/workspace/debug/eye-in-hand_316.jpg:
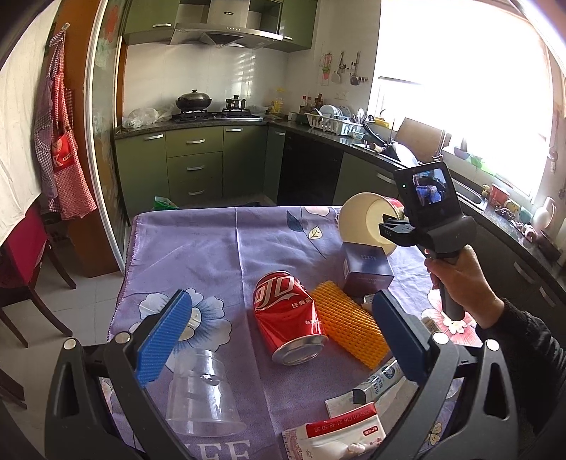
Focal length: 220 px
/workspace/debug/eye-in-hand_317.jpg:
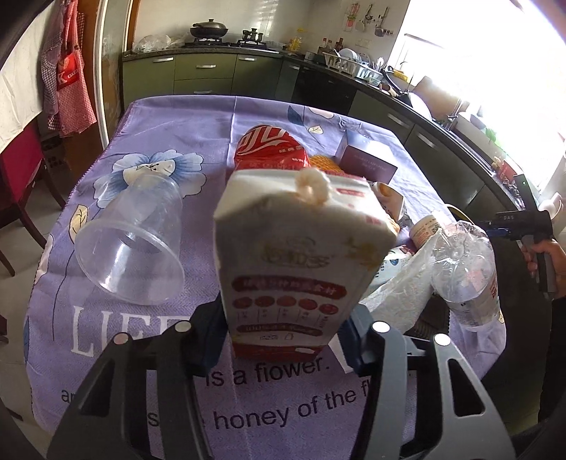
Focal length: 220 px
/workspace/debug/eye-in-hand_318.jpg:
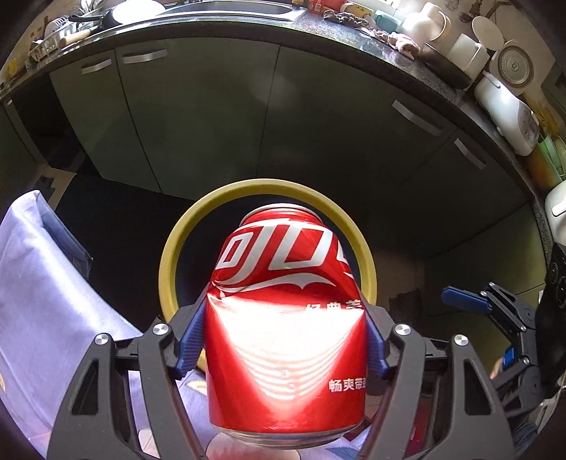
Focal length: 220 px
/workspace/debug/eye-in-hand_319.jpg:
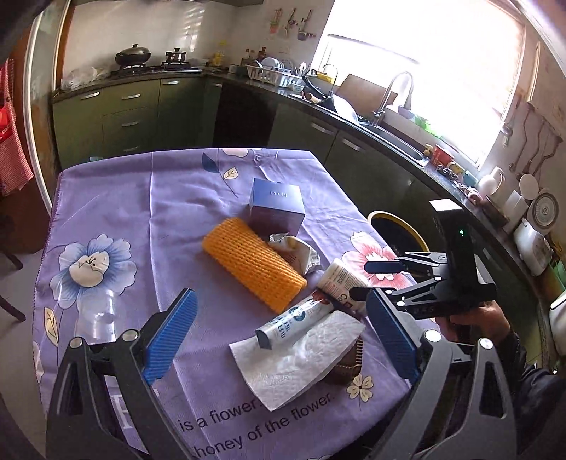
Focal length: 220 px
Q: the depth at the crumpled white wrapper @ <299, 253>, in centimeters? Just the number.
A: 28.2
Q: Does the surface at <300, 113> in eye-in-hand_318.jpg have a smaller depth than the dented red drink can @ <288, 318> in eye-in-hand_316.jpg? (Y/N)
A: N
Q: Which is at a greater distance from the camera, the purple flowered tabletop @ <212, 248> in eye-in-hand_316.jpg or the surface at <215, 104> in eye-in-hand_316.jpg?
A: surface at <215, 104> in eye-in-hand_316.jpg
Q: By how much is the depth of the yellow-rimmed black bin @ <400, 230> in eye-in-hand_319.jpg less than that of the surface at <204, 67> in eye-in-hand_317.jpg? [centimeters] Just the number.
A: 58.6
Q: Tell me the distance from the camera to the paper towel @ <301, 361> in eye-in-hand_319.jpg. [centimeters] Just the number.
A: 18.7
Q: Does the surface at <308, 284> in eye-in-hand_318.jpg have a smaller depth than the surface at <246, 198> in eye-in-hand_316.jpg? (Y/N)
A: Y
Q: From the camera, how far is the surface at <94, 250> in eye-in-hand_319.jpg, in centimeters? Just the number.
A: 22.0
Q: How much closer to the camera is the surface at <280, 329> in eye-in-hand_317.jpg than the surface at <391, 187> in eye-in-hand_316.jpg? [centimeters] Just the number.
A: 84.2
